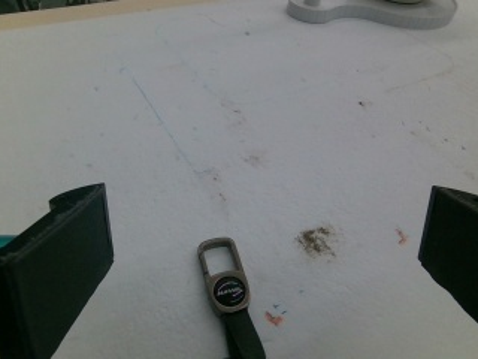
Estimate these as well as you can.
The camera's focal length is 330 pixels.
- the key clip located at (x=227, y=283) breadth (meters): 0.019
- the key clip located at (x=227, y=283) observed depth (meters): 0.163
